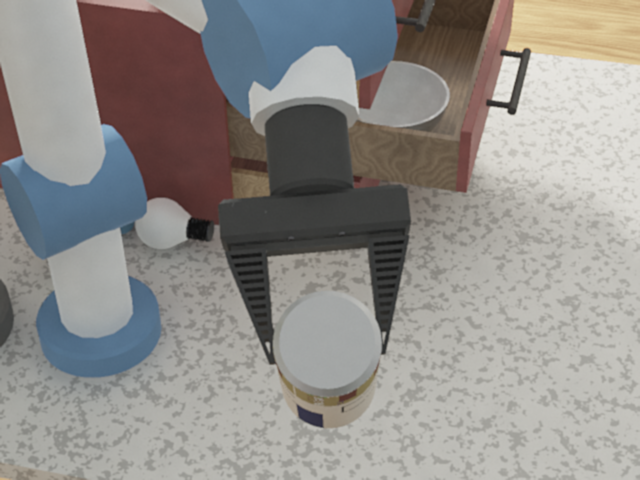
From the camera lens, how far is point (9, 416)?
1.218m

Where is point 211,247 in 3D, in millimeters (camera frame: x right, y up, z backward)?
(-125, -9, -1400)

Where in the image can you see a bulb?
[171,225]

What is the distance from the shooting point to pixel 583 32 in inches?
118.69

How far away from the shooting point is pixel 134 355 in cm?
125.1

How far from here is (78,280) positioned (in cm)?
119.4

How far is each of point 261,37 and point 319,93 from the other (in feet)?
0.175

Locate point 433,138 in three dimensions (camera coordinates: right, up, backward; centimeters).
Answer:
(11.9, 10.6, -127.6)

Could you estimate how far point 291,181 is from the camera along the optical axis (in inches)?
31.70

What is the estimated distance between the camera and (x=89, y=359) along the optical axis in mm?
1231

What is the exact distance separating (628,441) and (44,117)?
633 mm

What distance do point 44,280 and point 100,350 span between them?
0.167 meters

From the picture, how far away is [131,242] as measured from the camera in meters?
1.408

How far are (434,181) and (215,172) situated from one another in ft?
0.818

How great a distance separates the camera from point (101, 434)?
3.935 feet

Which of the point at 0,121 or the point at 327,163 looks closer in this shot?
the point at 327,163

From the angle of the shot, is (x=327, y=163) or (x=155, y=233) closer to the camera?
(x=327, y=163)

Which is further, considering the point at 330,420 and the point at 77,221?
the point at 77,221
